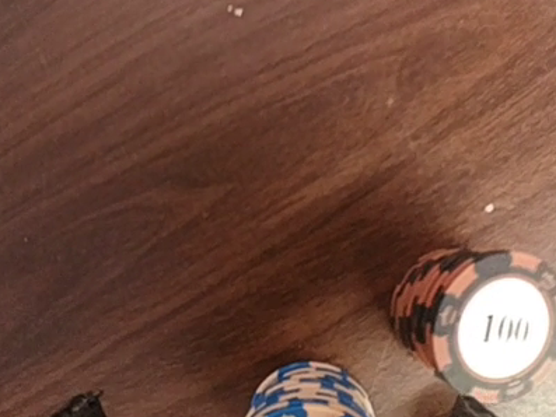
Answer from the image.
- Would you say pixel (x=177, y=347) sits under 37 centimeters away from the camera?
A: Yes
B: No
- A
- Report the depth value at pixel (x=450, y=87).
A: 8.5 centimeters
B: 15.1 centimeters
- B
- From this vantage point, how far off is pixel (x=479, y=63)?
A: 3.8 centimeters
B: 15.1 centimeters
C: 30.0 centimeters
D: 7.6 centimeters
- B
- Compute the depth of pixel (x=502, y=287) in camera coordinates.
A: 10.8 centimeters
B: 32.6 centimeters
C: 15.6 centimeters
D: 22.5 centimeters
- A
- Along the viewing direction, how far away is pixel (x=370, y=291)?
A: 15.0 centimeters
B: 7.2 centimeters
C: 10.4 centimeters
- A
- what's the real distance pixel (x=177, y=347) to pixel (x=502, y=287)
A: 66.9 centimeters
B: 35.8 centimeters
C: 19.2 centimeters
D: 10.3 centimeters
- D
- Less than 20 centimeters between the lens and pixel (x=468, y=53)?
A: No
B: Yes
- B
